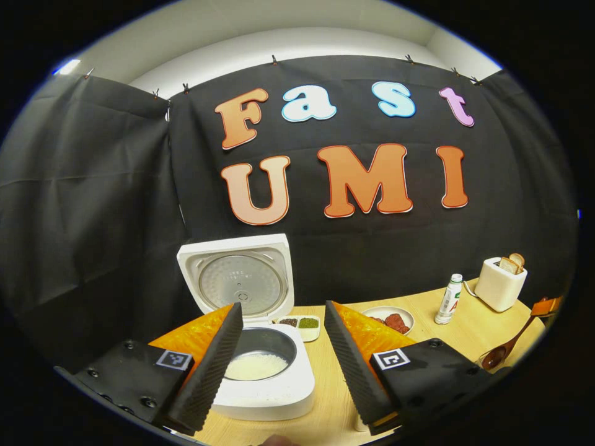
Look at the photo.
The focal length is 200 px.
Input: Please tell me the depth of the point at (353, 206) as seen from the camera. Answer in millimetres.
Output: 742
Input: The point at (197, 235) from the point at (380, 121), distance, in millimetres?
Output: 1086
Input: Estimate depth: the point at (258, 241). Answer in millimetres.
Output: 366
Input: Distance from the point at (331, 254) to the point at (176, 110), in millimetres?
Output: 1321
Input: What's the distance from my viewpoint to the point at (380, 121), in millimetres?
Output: 672
